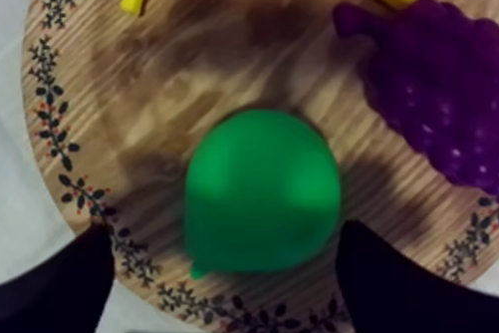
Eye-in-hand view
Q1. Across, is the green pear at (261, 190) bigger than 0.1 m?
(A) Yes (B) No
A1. B

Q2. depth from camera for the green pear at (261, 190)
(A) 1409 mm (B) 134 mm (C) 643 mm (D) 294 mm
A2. B

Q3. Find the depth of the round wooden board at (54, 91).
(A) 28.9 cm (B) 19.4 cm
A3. B

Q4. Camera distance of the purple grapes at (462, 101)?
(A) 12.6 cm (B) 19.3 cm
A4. A

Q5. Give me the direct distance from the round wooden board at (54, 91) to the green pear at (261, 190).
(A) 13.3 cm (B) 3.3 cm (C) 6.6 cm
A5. A

